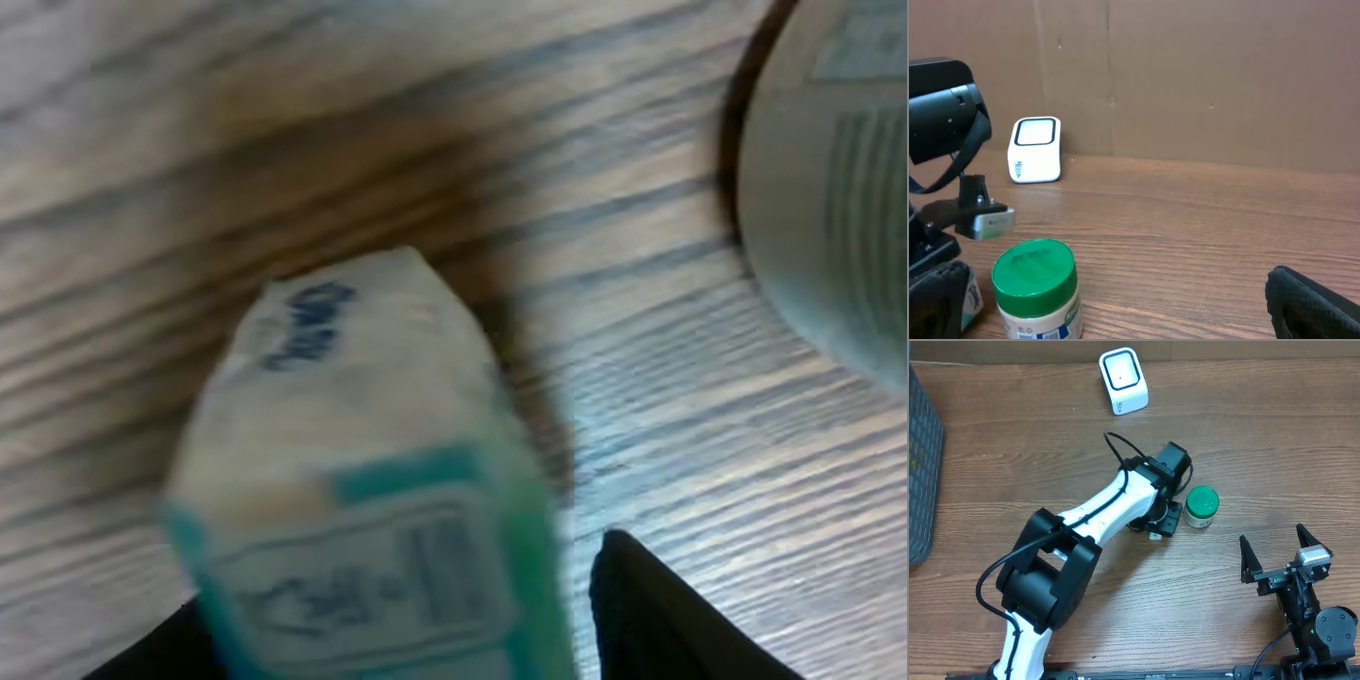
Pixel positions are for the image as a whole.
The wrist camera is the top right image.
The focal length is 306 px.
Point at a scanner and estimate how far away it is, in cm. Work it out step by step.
Pixel: (1037, 149)
Edges: (1008, 149), (1060, 149)
Span in the image = 1060 - 1008 = 52 px
Real span ≈ 9.2 cm
Depth = focal length × real span / span in the image = 306 × 9.2 / 52 = 54.1 cm
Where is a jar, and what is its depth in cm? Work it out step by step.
Pixel: (1035, 286)
Edges: (994, 293), (1078, 286)
Span in the image = √((1078 - 994)² + (293 - 286)²) = 84 px
Real span ≈ 6.3 cm
Depth = focal length × real span / span in the image = 306 × 6.3 / 84 = 22.9 cm
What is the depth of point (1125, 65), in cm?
57.7
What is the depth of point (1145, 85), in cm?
58.5
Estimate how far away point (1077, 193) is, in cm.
51.4
